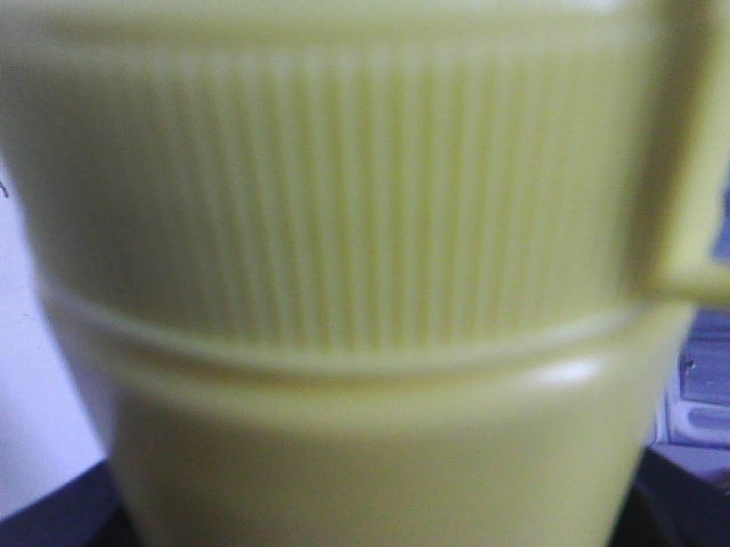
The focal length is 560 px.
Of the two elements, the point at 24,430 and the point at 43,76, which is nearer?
the point at 43,76

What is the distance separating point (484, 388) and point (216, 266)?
0.06m

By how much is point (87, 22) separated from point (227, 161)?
0.142ft

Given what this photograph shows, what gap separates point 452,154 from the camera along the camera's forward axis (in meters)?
0.10

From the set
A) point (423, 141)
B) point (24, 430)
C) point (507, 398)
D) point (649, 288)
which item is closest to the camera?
point (423, 141)

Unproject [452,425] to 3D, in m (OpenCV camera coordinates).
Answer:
(0.017, 0.031, 0.106)

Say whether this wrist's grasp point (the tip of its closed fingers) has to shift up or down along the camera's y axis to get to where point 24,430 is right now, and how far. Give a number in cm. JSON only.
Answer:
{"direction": "down", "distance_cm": 5.7}

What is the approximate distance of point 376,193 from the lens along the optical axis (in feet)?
0.35

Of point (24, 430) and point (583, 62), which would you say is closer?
point (583, 62)

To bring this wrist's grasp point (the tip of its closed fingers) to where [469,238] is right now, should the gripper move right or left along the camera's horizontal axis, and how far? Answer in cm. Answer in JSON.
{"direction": "right", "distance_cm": 1.9}

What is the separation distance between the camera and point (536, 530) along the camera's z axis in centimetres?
6.2

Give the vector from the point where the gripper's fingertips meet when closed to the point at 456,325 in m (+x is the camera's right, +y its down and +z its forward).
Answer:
(0.018, -0.017, 0.008)

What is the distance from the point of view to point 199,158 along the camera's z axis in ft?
0.36

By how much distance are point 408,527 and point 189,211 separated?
0.237ft

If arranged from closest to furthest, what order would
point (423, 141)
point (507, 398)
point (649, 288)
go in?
point (423, 141)
point (507, 398)
point (649, 288)

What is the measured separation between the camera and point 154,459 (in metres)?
0.10

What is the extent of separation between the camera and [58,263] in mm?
128

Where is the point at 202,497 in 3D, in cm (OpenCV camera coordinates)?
(-2.0, 3.0, 7.3)

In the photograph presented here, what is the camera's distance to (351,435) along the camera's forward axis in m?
0.10

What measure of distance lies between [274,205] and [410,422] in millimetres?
49

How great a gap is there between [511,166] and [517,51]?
36 millimetres

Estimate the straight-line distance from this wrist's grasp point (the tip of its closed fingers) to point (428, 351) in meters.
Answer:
0.02

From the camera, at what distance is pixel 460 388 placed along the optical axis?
116mm

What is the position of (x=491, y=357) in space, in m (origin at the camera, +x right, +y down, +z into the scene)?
(0.029, 0.022, 0.127)

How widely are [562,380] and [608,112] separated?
6.7 cm

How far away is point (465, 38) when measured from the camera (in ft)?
0.38

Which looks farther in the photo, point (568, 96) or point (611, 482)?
point (568, 96)
